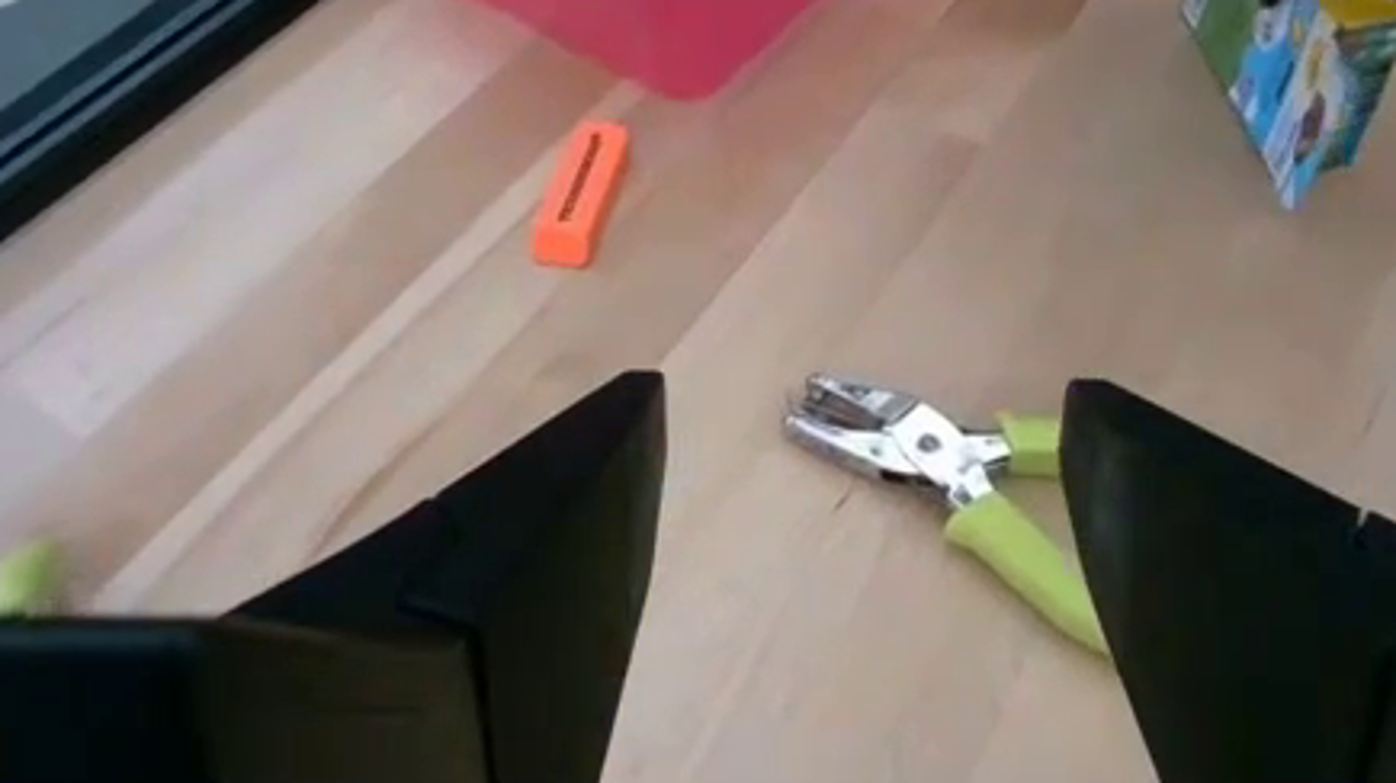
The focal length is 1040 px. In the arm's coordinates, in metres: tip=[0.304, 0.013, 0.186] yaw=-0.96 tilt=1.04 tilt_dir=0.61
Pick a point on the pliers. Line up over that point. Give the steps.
Pliers: at (858, 421)
Where the gripper would land: below the image
Error right in the image ≈ 0.017 m
Error up in the image ≈ 0.101 m
Image right, in the arm's axes = (cos(yaw), sin(yaw)) = (cos(-0.96), sin(-0.96)) = (0.574, -0.819)
Image up, in the arm's axes = (-sin(yaw), cos(yaw)) = (0.819, 0.574)
Move = error right · image right + error up · image up = 0.017 · (0.574, -0.819) + 0.101 · (0.819, 0.574) = (0.092, 0.044) m
Goal = tip + move = (0.304, 0.013) + (0.092, 0.044) = (0.396, 0.057) m
Distance to move = √(0.092² + 0.044²) = 0.102 m
Already lined up (within 0.02 m)? 0.102 ≥ 0.02, so no
